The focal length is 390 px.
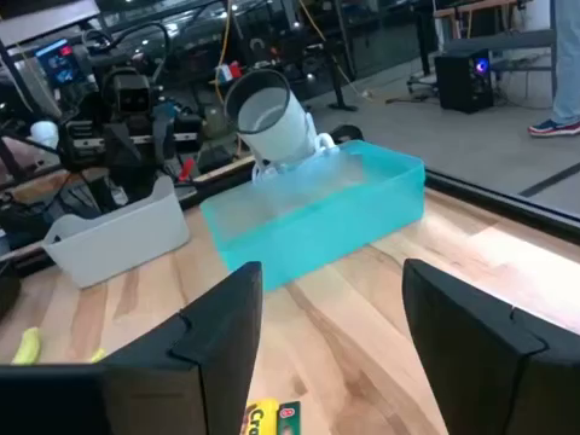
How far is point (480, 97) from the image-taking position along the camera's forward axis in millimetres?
3218

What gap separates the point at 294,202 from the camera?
23.53 inches

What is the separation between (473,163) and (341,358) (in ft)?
8.13

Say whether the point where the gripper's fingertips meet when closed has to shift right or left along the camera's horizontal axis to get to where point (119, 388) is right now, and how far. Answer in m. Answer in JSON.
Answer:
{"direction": "left", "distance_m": 0.030}

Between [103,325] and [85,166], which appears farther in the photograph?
[85,166]

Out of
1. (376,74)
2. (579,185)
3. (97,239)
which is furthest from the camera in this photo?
(376,74)

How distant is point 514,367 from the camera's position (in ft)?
0.21

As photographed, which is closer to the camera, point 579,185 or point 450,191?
point 450,191

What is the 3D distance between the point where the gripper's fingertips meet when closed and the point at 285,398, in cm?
22.7

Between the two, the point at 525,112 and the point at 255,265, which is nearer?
the point at 255,265

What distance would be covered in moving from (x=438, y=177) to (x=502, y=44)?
312.9 centimetres

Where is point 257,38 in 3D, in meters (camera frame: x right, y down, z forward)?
(-0.319, -1.798, 3.947)

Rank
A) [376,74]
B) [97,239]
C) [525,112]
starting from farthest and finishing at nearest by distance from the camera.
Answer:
[376,74], [525,112], [97,239]

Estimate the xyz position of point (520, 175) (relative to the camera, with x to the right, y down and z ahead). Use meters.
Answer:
(1.298, -0.235, 2.174)

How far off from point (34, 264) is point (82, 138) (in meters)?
0.29

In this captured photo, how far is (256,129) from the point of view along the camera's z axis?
59.8 centimetres

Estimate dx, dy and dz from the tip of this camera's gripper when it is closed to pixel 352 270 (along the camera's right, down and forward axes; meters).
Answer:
(0.053, 0.038, 0.312)

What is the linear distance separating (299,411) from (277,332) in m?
0.09

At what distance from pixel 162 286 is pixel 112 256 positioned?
0.11 metres

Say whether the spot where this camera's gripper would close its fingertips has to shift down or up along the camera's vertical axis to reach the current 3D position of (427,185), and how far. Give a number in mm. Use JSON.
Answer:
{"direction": "up", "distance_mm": 62}

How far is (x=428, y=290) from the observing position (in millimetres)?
94

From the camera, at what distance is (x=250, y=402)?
1.010ft

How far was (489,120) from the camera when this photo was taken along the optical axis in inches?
120.92

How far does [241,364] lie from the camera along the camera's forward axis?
0.08m

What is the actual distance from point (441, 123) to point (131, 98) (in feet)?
10.60

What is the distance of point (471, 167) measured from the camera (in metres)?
2.45

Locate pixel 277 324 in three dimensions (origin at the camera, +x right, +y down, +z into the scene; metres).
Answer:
(-0.012, 0.102, 0.380)
